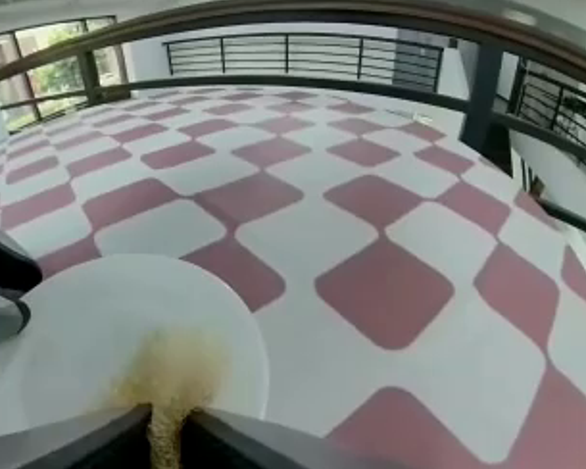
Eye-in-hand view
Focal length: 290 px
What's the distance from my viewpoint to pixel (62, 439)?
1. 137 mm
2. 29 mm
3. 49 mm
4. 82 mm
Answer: 3.
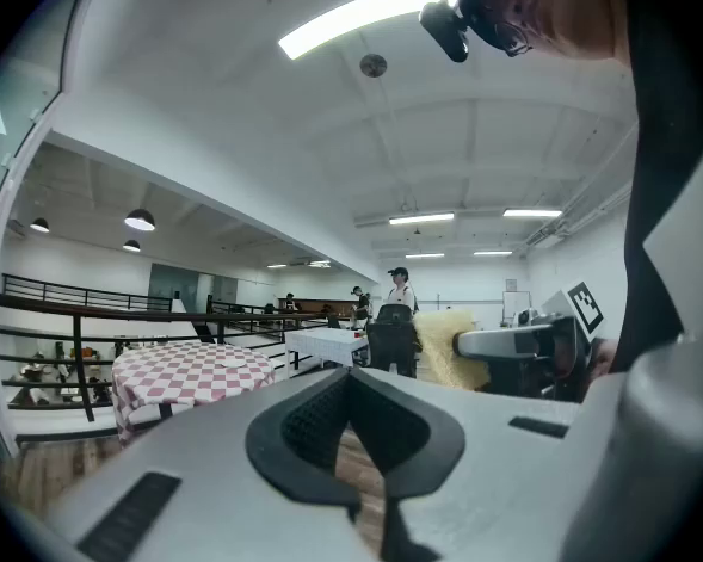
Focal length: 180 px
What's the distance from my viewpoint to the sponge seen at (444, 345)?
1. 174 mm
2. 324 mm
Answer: 1.
